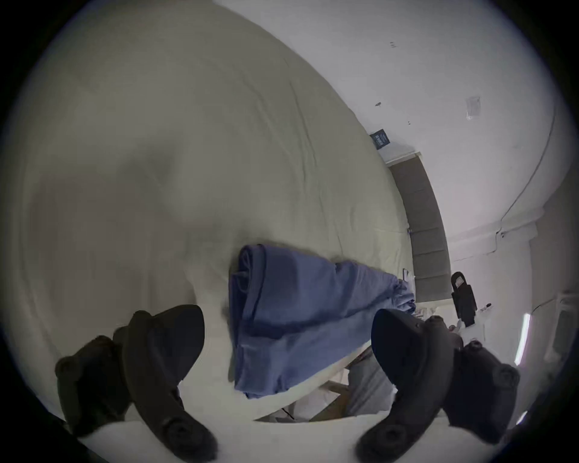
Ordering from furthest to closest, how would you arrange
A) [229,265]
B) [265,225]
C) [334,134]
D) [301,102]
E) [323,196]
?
[334,134]
[301,102]
[323,196]
[265,225]
[229,265]

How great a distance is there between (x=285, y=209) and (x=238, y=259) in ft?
0.260

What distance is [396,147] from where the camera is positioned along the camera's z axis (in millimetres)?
1131

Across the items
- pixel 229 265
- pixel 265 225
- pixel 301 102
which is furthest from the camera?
pixel 301 102

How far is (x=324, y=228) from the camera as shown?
241mm

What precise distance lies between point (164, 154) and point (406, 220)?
1267 millimetres

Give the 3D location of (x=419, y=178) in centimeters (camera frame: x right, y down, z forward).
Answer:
(100.0, -41.5, 104.2)

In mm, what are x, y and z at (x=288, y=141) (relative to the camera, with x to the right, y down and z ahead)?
(-2, -127, 218)

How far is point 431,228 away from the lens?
0.915 meters

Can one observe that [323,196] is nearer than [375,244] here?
Yes

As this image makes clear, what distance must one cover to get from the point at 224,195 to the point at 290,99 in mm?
259

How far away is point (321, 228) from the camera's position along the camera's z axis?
0.234 metres

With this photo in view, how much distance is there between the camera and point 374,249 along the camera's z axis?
0.411 meters

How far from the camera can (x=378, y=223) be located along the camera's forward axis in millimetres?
484

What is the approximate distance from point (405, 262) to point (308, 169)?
901 mm

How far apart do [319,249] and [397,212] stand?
897 mm

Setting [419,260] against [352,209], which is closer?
[352,209]

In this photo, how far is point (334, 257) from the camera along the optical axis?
248 millimetres

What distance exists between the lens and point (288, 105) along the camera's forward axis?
248mm

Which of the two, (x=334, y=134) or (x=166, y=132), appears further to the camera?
(x=334, y=134)

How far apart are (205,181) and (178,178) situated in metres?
0.023

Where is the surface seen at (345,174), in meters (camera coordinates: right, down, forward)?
(0.121, -0.129, 0.352)

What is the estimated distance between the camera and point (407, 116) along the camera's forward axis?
823mm
